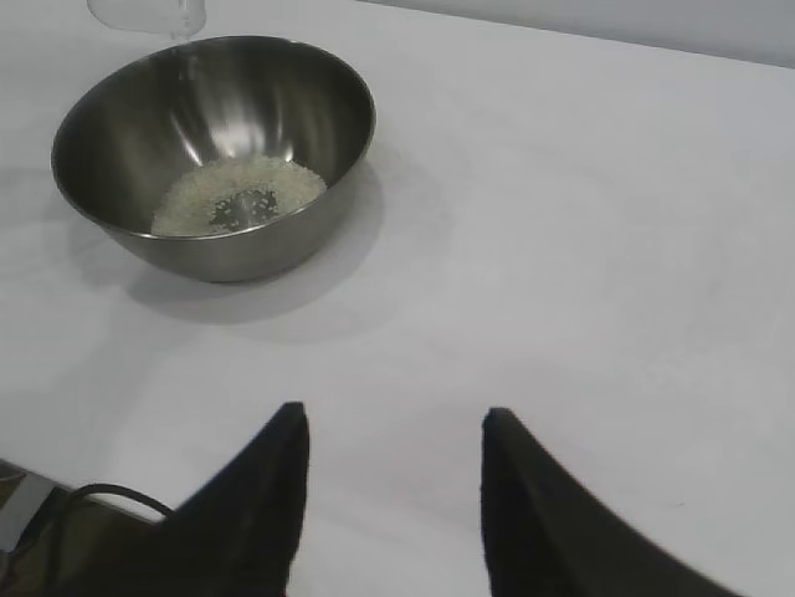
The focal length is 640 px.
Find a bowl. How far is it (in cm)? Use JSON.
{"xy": [194, 105], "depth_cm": 37.5}
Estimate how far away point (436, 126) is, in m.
0.413
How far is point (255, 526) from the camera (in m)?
0.079
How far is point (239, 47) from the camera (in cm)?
37.4
